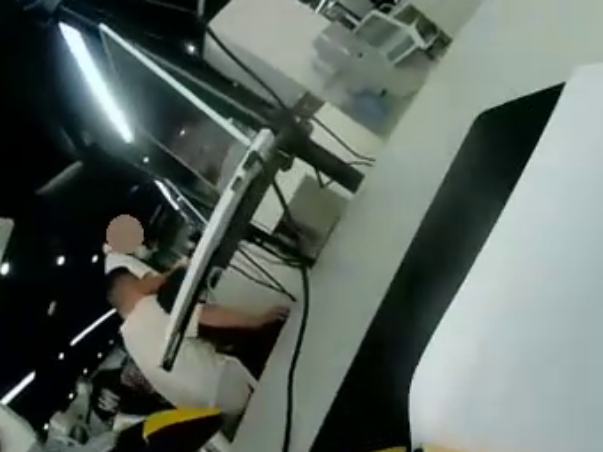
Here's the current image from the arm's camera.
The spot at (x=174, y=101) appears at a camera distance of 38.4 centimetres.
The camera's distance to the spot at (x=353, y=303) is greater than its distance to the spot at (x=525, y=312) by 15.4 centimetres.
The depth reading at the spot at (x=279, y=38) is 399.2 centimetres.
